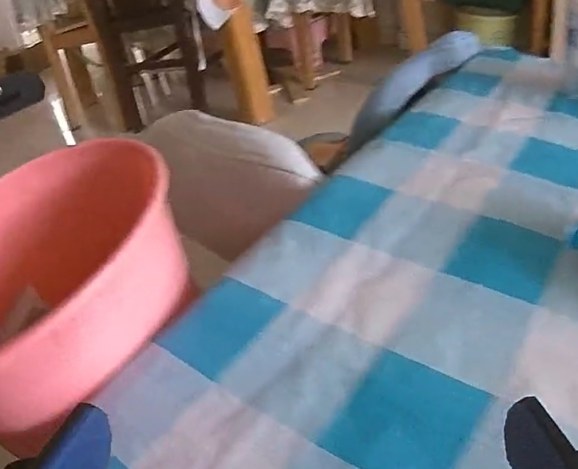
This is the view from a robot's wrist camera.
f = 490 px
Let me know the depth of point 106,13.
Around 140.2 cm
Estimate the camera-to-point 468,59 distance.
Around 48.6 cm
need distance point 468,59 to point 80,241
Around 42.5 cm
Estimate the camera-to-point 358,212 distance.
Around 29.7 cm
